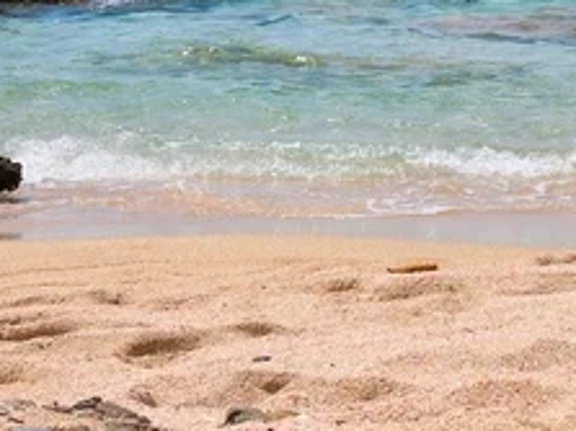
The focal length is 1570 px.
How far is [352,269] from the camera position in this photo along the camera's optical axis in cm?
596

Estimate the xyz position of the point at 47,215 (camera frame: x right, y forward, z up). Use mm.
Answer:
(-1169, 7906, 1)

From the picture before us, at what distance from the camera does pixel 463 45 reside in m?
13.2

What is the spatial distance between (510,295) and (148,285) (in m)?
1.38

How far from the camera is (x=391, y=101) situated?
10.7 metres

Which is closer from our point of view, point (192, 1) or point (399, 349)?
point (399, 349)

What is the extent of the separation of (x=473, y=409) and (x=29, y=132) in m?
6.51

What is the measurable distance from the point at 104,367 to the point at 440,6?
1184 cm

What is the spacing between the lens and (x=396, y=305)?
5.21 m

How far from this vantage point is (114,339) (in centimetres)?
484

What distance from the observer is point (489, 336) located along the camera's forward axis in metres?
4.55

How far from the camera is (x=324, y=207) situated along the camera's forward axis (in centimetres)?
796

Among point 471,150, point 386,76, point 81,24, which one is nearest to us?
point 471,150

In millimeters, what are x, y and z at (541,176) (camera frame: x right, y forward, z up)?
(1372, 8449, 211)

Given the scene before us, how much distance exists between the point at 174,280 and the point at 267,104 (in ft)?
16.0

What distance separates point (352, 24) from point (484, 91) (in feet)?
13.1

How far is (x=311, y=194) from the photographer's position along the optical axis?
8.32 meters

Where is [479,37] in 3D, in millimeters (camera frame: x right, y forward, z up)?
(1667, 13651, 1563)

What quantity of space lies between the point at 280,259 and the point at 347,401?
2.28 metres

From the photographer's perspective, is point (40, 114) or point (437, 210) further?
point (40, 114)

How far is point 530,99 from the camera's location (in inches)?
416

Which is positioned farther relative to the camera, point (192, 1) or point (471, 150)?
point (192, 1)

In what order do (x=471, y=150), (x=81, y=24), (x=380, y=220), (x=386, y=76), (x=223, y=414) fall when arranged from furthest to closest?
(x=81, y=24) > (x=386, y=76) > (x=471, y=150) > (x=380, y=220) > (x=223, y=414)
